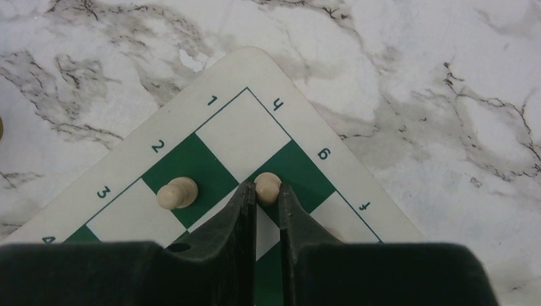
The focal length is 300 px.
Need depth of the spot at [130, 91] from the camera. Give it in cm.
~16.1 centimeters
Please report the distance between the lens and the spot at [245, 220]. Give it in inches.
~4.0 inches
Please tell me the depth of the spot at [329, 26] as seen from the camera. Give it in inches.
~6.5 inches
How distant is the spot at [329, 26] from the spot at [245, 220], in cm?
~12.2 centimeters
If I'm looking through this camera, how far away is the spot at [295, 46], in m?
~0.165 meters
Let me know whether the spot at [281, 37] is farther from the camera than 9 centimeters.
Yes
